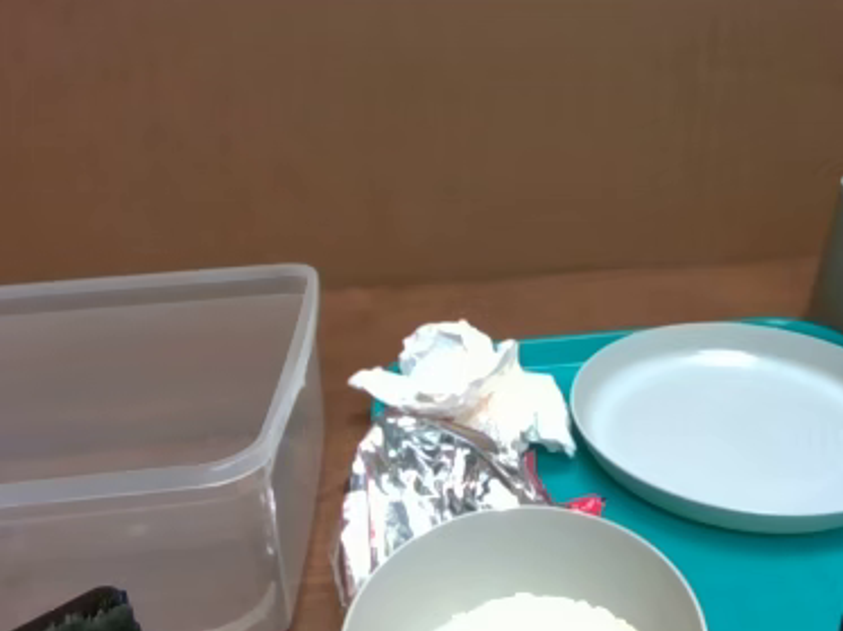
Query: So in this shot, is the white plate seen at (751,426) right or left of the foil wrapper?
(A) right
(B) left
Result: (A)
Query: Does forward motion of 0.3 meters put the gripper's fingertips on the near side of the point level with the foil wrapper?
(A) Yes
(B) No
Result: (B)
